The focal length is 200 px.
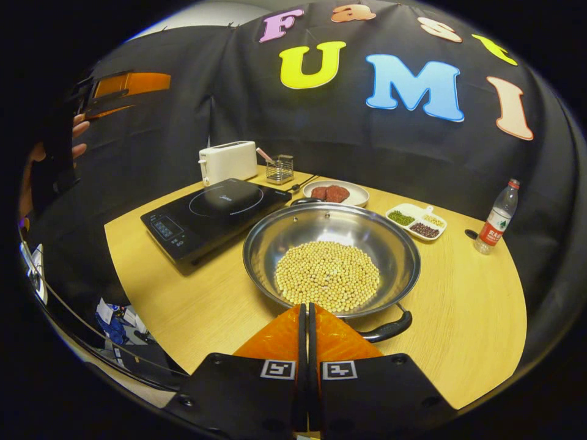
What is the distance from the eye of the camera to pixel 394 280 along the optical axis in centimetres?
26.3

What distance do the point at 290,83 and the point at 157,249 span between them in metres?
0.854

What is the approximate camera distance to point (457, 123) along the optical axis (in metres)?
0.403

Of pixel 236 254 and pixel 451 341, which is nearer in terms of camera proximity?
pixel 451 341

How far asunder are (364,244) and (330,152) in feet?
1.734

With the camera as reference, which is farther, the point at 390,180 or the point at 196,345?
the point at 390,180

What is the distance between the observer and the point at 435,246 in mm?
372

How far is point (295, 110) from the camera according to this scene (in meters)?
0.726

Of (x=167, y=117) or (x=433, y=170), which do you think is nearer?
(x=433, y=170)

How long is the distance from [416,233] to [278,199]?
34.7 cm

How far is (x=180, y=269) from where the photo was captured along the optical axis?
1.042 ft

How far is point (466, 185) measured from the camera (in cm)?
47.7

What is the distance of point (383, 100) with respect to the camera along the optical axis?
0.518m

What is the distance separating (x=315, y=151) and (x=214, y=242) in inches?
24.34

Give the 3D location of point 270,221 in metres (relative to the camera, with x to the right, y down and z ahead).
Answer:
(-0.041, 0.003, 0.347)

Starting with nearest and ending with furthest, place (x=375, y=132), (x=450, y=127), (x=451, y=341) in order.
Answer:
(x=451, y=341) → (x=450, y=127) → (x=375, y=132)

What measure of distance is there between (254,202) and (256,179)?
1.033ft

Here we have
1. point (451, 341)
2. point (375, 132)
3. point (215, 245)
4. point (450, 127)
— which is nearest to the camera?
point (451, 341)

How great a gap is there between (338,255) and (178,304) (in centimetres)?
29.5

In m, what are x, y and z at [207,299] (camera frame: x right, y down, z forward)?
(-0.137, 0.140, 0.264)

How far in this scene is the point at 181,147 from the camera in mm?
1074

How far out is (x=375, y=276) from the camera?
29.3 centimetres

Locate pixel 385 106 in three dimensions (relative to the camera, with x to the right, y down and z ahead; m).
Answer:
(0.312, -0.461, 0.526)
